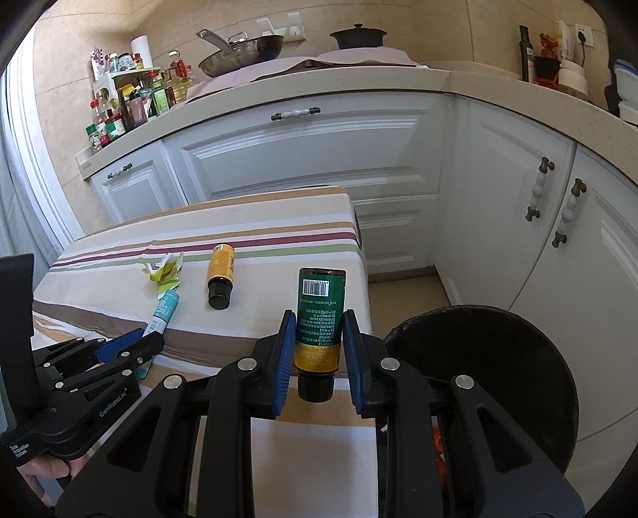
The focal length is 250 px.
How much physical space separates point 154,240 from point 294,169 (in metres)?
0.43

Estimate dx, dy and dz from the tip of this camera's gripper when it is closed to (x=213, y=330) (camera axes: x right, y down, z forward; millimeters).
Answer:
(-90, 25, 55)

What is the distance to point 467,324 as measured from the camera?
0.24m

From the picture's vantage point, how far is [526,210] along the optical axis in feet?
1.09

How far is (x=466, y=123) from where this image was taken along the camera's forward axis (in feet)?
1.55

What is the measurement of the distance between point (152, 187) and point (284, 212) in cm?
60.6

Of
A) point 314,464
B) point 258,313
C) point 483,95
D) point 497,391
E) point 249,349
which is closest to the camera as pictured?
point 314,464

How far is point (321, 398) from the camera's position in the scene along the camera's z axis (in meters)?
0.11

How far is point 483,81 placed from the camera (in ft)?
1.05

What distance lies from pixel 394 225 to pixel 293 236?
1.896ft

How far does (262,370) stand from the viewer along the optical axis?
0.250ft

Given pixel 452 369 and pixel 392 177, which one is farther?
pixel 392 177

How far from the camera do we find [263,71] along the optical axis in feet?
1.66

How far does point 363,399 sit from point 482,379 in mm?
314

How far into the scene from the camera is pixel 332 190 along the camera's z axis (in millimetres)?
342

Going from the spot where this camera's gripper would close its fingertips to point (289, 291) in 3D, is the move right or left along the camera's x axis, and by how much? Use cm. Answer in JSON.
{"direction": "left", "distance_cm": 2.7}

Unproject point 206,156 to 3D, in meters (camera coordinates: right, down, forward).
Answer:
(-0.319, -0.281, 0.598)

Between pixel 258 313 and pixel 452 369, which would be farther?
pixel 452 369

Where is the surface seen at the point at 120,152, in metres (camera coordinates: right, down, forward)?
(-0.627, -0.326, 0.527)

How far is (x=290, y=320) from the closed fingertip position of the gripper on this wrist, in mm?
27

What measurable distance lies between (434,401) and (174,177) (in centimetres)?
79.0

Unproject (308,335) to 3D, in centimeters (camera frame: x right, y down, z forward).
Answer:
(-0.5, 3.5, 10.7)

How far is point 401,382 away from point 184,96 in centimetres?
109.3

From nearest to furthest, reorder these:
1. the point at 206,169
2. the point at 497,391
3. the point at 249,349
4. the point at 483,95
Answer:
the point at 249,349 → the point at 497,391 → the point at 483,95 → the point at 206,169

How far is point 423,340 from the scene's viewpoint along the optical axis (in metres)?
0.25

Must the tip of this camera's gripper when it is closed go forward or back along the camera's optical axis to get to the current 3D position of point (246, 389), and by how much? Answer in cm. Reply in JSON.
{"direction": "back", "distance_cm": 6.2}

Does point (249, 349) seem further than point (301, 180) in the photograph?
No
